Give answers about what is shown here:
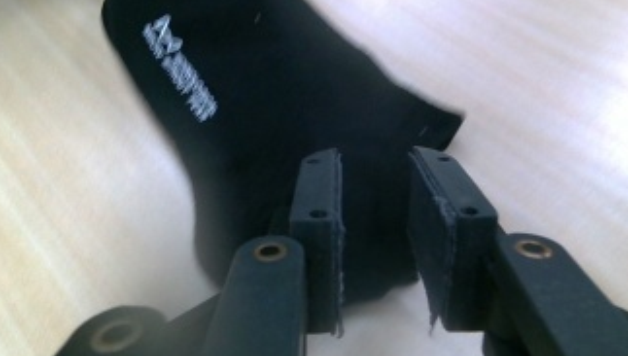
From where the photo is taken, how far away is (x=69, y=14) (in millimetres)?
191

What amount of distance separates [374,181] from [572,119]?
9.7 cm

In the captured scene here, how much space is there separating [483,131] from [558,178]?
3.2cm

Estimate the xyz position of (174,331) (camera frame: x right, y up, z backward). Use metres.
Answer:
(-0.019, -0.021, -0.059)

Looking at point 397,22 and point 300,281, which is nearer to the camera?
point 300,281

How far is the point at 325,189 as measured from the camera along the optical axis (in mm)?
82

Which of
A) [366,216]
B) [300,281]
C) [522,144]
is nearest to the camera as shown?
[300,281]

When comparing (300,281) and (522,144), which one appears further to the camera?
(522,144)

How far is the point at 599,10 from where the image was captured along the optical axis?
19.9 centimetres

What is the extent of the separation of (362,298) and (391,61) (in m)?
0.106

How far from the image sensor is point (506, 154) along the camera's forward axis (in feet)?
0.512

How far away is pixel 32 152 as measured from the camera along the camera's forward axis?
0.155m

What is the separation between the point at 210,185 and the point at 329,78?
63mm

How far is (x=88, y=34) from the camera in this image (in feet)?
0.608

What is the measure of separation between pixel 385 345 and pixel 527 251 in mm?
68

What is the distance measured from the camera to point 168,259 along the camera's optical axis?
13.6 centimetres

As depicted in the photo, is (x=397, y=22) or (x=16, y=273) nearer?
(x=16, y=273)

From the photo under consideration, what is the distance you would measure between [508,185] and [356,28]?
9.6 cm

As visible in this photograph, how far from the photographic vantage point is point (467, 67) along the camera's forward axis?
0.179 meters

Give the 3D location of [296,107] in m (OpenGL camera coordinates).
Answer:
(-0.006, 0.025, -0.152)

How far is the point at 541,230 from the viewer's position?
0.462ft

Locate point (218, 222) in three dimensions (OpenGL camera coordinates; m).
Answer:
(-0.027, -0.013, -0.125)

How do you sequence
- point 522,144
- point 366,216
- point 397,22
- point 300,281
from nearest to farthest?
point 300,281 → point 366,216 → point 522,144 → point 397,22
